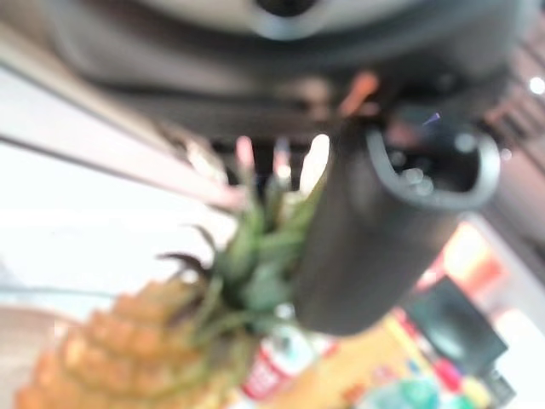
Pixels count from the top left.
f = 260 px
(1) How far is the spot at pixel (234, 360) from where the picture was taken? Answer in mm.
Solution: 107 mm.
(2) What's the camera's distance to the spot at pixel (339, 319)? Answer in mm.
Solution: Around 77 mm.
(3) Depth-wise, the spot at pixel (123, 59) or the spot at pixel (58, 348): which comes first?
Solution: That's the spot at pixel (123, 59).
